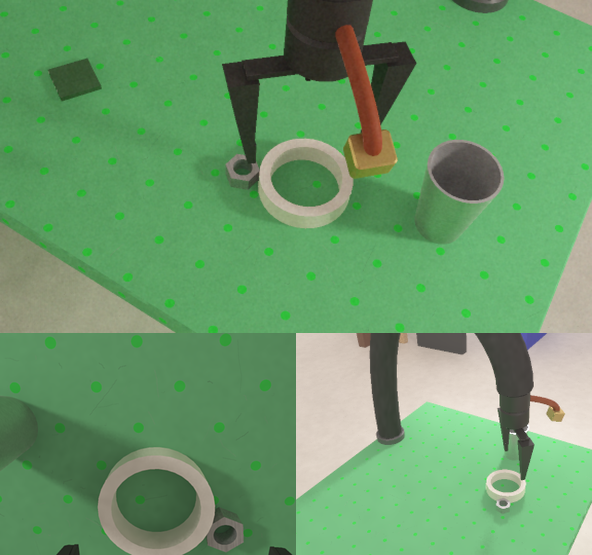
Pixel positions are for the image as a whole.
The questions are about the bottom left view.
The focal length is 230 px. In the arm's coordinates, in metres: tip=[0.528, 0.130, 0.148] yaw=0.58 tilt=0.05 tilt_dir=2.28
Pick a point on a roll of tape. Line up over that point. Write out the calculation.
Roll of tape: pixel (156, 540)
Going straight down, the gripper lands at: (165, 483)
Gap right in the picture ≈ -0.009 m
Gap up in the picture ≈ -0.052 m
Picture right, in the arm's axes = (cos(yaw), sin(yaw)) = (cos(0.58), sin(0.58)) = (0.836, 0.548)
Picture up, in the arm's axes = (-sin(yaw), cos(yaw)) = (-0.548, 0.836)
Move = gap right · picture right + gap up · picture up = -0.009 · (0.836, 0.548) + (-0.052) · (-0.548, 0.836) = (0.021, -0.048) m
Goal = tip + move = (0.528, 0.130) + (0.021, -0.048) = (0.549, 0.082) m
Length of the move = √(0.021² + (-0.048)²) = 0.052 m
Lined up already (within 0.02 m)? 0.052 ≥ 0.02, so no
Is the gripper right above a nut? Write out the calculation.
Nut: pixel (228, 536)
Going straight down, the gripper lands at: (165, 483)
Gap right in the picture ≈ 0.058 m
Gap up in the picture ≈ -0.050 m
Picture right, in the arm's axes = (cos(yaw), sin(yaw)) = (cos(0.58), sin(0.58)) = (0.836, 0.548)
Picture up, in the arm's axes = (-sin(yaw), cos(yaw)) = (-0.548, 0.836)
Move = gap right · picture right + gap up · picture up = 0.058 · (0.836, 0.548) + (-0.050) · (-0.548, 0.836) = (0.076, -0.010) m
Goal = tip + move = (0.528, 0.130) + (0.076, -0.010) = (0.604, 0.120) m
Length of the move = √(0.076² + (-0.010)²) = 0.077 m
Lined up (within 0.02 m)? 0.077 ≥ 0.02, so no
